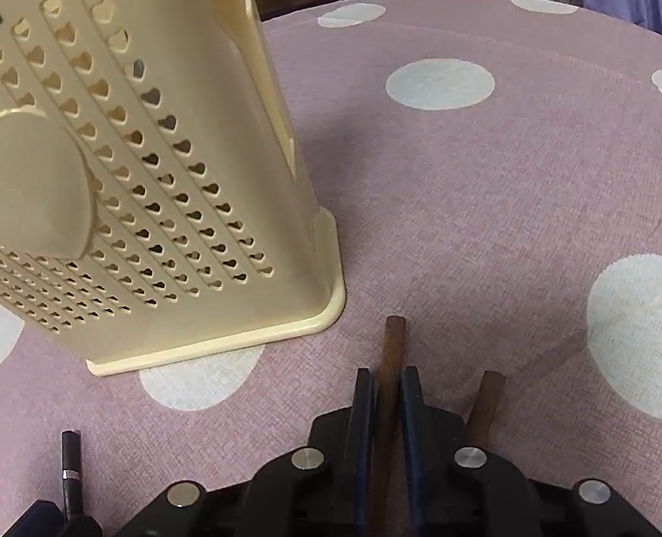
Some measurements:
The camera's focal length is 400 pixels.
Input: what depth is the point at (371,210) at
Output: 17.6 cm
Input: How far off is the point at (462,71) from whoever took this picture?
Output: 23.0 cm
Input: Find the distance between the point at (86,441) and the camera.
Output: 14.6 cm
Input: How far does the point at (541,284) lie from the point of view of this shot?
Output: 13.2 cm
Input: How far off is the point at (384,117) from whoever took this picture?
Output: 21.6 cm
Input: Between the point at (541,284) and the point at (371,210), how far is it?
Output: 8.0 cm
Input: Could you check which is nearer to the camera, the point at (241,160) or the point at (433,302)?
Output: The point at (241,160)
